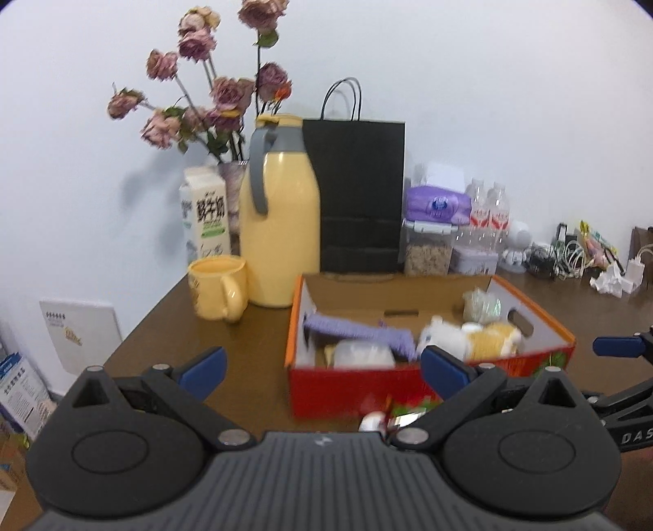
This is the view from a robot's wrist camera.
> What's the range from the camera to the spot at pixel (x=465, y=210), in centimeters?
56.1 centimeters
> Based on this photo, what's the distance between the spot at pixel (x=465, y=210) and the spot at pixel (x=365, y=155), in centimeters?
23.0 centimeters
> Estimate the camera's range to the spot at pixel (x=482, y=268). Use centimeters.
62.6 centimeters
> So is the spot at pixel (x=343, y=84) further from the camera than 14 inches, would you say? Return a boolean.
true
